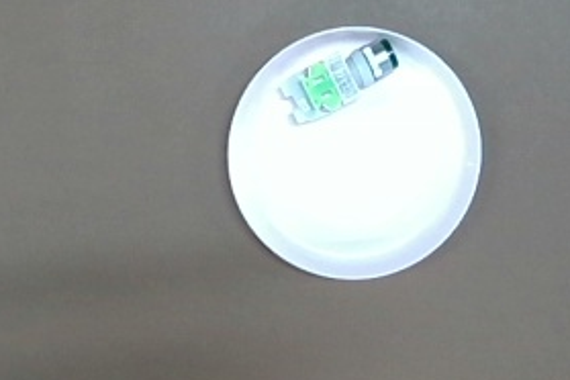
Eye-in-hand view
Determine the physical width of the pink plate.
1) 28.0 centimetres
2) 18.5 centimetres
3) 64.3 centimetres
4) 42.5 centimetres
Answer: 2
